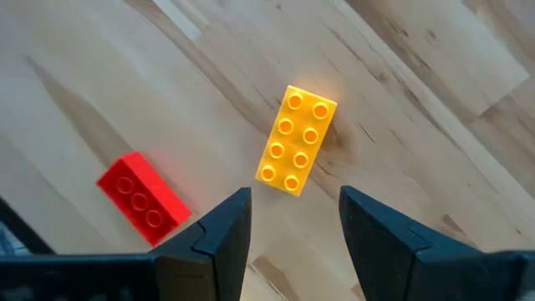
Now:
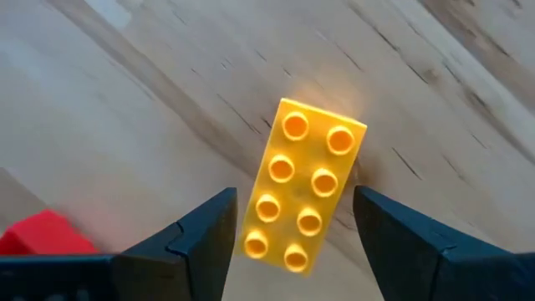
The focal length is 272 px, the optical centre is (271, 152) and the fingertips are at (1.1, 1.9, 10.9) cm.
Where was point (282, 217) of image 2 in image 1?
[285, 156]
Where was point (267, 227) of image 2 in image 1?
[275, 162]
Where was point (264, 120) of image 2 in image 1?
[277, 100]
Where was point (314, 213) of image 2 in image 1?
[304, 154]
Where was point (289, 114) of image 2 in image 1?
[292, 94]
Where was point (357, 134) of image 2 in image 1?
[330, 107]
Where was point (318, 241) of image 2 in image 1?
[306, 172]
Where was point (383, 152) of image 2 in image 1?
[352, 125]
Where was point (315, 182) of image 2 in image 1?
[305, 134]
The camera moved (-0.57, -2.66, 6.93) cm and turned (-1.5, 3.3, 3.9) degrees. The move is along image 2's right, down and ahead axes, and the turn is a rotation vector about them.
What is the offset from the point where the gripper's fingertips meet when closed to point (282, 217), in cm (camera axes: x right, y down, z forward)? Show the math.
Match in image 1: (285, 156)
Lens distortion: small
Without the rotation = (285, 156) rotated by (1.5, -3.3, -3.9) degrees = (269, 148)
Shift in y = 148 - 217 = -69 px
Pixels from centre = 148 - 152 = -4 px
Depth = (focal length * move down - pixels from centre * move ahead) / shift = (272 * (-2.66) - (-4) * 6.93) / (-69) = (-723.52 - (-27.72)) / (-69) = -695.8 / (-69) = 10.1 cm
Right of the camera = (x - centre x) * depth / focal length = (282 - 271) * 10.1 / 272 = 0.4 cm
Down from the camera = (y - centre y) * depth / focal length = (217 - 152) * 10.1 / 272 = 2.4 cm
Offset = (right, down, depth) - fingertips = (0.4, 2.4, 10.1) - (1.1, 1.9, 10.9) = (-0.7, 0.5, -0.8) cm
Between the fingers? yes
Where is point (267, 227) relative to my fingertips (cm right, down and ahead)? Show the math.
Match in image 1: (275, 162)
Lens distortion: small
Without the rotation = (275, 162) rotated by (1.5, -3.3, -3.9) degrees = (260, 155)
Shift in y = 155 - 227 = -72 px
Pixels from centre = 155 - 152 = 3 px
Depth = (focal length * move down - pixels from centre * move ahead) / shift = (272 * (-2.66) - 3 * 6.93) / (-72) = (-723.52 - 20.79) / (-72) = -744.31 / (-72) = 10.3 cm
Right of the camera = (x - centre x) * depth / focal length = (267 - 271) * 10.3 / 272 = -0.2 cm
Down from the camera = (y - centre y) * depth / focal length = (227 - 152) * 10.3 / 272 = 2.8 cm
Offset = (right, down, depth) - fingertips = (-0.2, 2.8, 10.3) - (1.1, 1.9, 10.9) = (-1.3, 0.9, -0.6) cm
Between the fingers? yes
